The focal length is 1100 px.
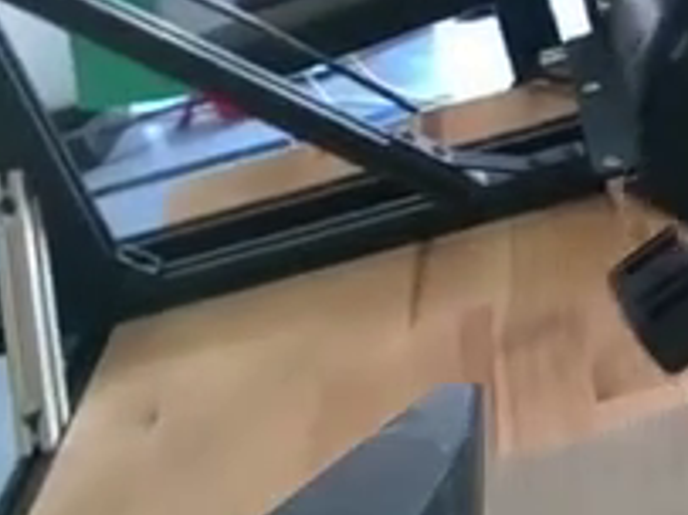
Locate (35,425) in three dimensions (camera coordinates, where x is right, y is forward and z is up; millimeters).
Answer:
(-152, 603, -85)

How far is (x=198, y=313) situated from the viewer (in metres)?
0.662

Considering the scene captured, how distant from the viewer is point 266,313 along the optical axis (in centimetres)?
63.3

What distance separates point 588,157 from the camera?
23.99 inches

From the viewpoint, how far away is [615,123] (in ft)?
2.033

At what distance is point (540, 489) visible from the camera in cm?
43.2

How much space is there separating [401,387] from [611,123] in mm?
211

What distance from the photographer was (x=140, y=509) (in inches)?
20.49

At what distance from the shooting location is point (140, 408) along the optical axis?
59.4 centimetres

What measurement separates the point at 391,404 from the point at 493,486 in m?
0.085

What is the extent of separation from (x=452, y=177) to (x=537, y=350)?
0.483 ft

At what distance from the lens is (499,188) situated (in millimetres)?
620

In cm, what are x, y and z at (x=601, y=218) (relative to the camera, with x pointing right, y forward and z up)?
(14.2, 58.7, 2.1)

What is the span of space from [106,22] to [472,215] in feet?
0.718

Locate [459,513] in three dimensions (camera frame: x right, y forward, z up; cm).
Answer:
(1.0, 9.0, -2.1)

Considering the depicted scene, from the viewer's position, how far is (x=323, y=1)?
34.81 inches

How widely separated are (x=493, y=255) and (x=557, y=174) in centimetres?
6.2
